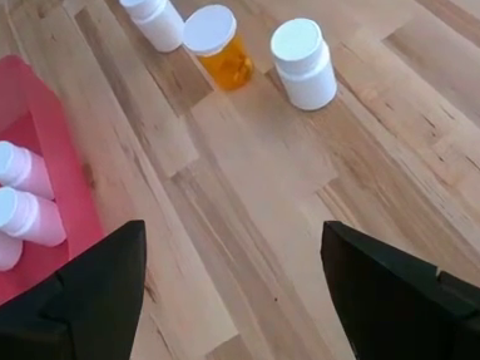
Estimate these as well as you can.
Is the white cap at (209,31) narrow enough to fit between fingers with a 20 millimeters opening?
Answer: No.
To move the white cap at (209,31) onto the spot where the white bottle at (157,19) is, which way and how far in camera left/right, up/down and forward/back? Give it in mm.
Answer: Left by 48 millimeters, up by 31 millimeters, forward by 58 millimeters.
